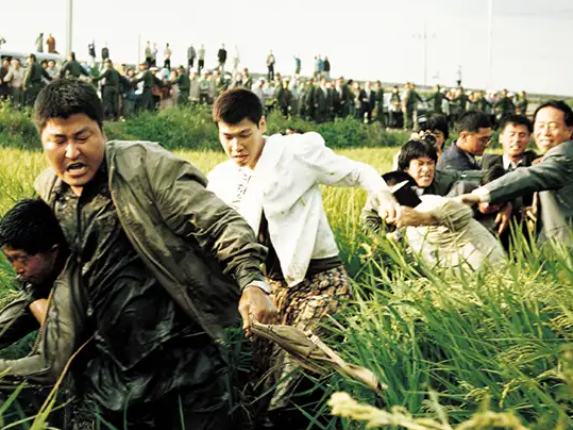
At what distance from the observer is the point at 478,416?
141 centimetres

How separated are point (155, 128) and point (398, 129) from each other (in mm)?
11314

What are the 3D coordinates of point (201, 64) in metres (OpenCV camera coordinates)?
(-3.03, -5.37, 34.00)

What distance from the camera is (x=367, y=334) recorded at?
12.0 ft

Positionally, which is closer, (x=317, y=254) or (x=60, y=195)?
(x=60, y=195)

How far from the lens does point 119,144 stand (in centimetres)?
334

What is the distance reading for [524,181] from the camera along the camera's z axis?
16.5 ft

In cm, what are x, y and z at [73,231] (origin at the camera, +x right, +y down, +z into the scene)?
(-75, 6, 334)

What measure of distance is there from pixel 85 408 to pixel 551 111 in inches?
132

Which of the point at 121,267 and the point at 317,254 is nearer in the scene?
the point at 121,267

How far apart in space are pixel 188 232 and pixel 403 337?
938 millimetres

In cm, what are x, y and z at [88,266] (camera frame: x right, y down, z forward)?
(-70, 18, 334)

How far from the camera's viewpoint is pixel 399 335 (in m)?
3.63

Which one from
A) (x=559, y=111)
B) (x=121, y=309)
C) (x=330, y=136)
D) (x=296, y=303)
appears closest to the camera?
(x=121, y=309)

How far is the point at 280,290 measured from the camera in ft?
15.1

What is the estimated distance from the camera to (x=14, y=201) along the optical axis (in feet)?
19.6

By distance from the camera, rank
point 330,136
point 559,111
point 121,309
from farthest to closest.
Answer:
point 330,136 > point 559,111 > point 121,309

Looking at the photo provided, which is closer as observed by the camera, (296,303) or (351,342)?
(351,342)

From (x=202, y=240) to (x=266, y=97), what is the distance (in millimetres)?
25772

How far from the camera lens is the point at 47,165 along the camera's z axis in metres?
8.90

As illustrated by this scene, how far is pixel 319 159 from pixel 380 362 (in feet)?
4.73

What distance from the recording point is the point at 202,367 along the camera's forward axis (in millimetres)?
3363

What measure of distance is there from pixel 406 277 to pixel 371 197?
1.52ft
